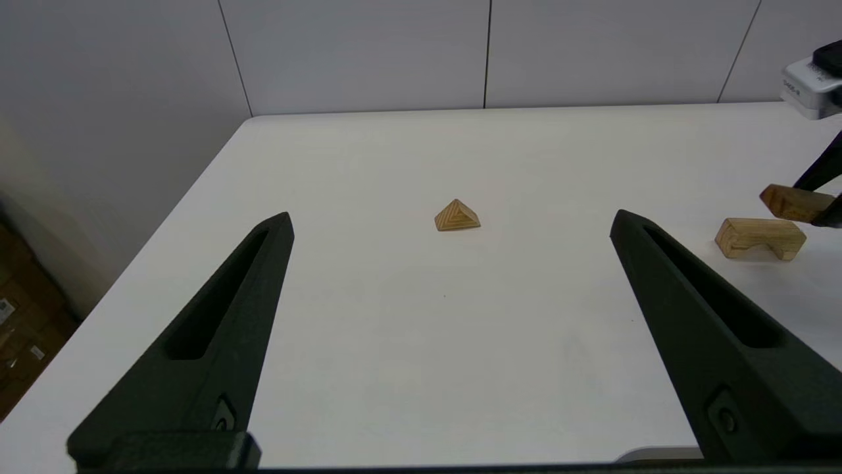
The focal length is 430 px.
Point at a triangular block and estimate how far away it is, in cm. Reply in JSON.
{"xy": [457, 218], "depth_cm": 46.0}
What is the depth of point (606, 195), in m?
0.507
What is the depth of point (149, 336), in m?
0.360
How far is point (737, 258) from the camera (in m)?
0.417
